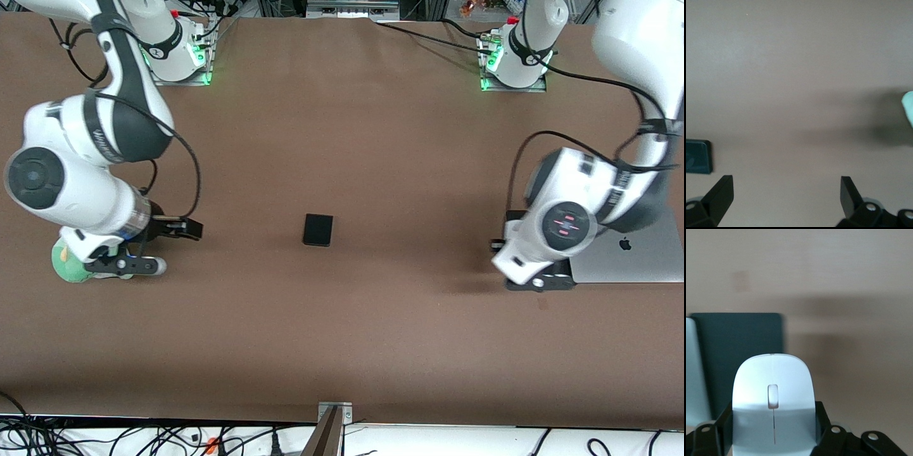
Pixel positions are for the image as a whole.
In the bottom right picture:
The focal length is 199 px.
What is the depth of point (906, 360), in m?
0.278
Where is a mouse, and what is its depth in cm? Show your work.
Position in the image: (772, 402)
Opposite edges: (732, 404), (814, 404)
Span in pixels = 814 − 732 = 82 px
Physical span ≈ 5.7 cm
Depth = focal length × physical span ÷ span in pixels = 199 × 5.7 ÷ 82 = 13.8 cm
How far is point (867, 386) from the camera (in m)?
0.299
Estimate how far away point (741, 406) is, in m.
0.137
